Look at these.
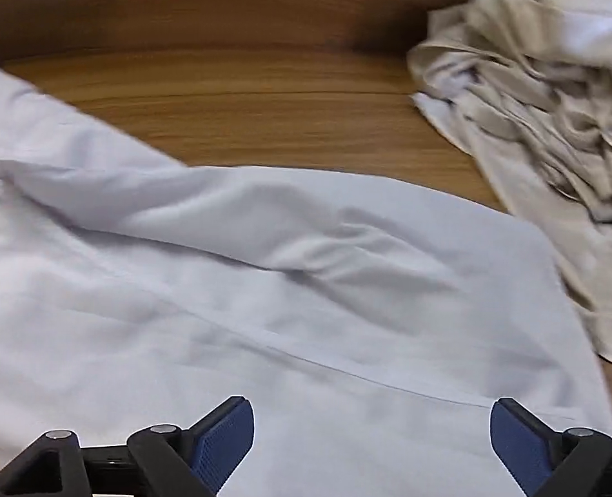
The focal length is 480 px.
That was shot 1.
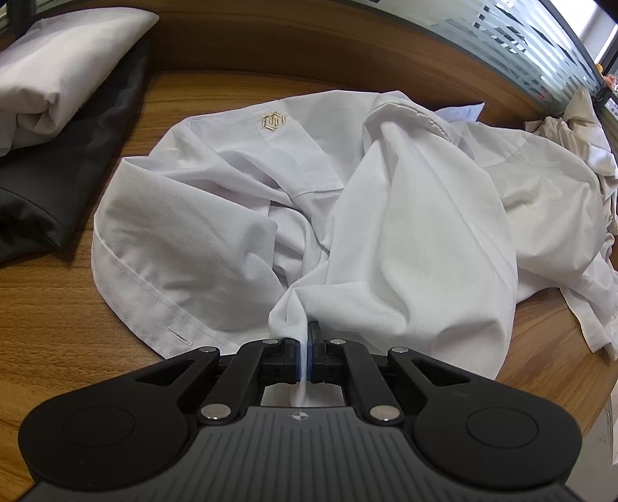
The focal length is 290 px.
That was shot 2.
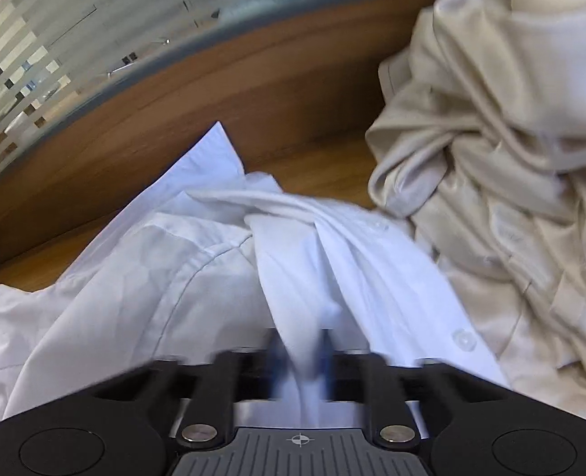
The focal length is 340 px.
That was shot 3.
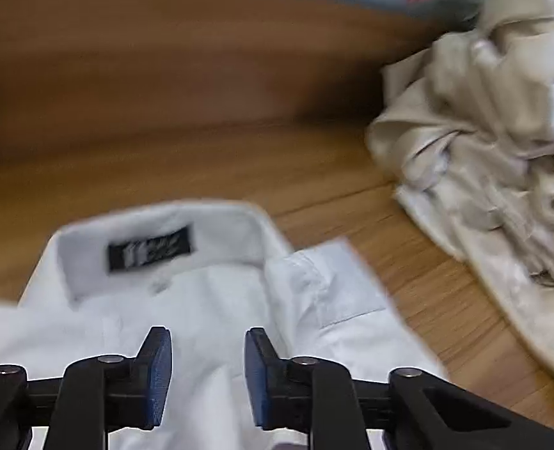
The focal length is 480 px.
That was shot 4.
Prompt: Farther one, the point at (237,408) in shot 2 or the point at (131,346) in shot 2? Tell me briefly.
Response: The point at (131,346) in shot 2 is more distant.

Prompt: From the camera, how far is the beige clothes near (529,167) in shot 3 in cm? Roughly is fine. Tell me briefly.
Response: I'd say 16 centimetres.

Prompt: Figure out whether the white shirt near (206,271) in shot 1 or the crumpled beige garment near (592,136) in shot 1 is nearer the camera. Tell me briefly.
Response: The white shirt.

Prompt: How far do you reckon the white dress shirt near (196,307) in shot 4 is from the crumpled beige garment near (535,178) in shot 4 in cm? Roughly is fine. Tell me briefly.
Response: About 36 centimetres apart.

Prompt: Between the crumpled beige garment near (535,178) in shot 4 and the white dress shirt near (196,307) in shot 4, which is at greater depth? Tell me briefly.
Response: The farther one is the crumpled beige garment.

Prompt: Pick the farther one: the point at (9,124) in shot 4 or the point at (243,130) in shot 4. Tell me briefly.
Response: The point at (243,130) in shot 4 is deeper.

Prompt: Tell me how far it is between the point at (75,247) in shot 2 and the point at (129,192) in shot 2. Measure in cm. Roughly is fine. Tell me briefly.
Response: Close to 9 centimetres.

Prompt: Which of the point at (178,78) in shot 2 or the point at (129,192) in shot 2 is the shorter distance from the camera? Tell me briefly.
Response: The closer one is the point at (129,192) in shot 2.

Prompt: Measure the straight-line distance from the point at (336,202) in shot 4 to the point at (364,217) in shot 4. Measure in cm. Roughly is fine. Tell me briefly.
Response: Around 3 centimetres.

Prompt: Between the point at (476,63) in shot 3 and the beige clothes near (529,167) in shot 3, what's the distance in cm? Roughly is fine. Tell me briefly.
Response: The distance is about 7 centimetres.

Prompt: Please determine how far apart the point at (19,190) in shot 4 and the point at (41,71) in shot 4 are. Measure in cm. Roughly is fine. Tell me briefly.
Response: 8 centimetres or so.

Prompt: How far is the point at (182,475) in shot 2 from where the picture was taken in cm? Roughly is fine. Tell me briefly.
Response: About 4 centimetres from the camera.

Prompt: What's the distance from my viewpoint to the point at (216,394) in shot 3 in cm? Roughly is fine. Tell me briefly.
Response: Roughly 7 centimetres from the viewpoint.

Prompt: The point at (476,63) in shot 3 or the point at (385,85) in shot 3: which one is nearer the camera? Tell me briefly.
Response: Pretty sure it's the point at (476,63) in shot 3.

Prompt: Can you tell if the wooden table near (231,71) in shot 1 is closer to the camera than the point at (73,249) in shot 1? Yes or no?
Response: No.

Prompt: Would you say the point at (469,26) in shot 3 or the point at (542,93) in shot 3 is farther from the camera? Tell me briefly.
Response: Farther: the point at (469,26) in shot 3

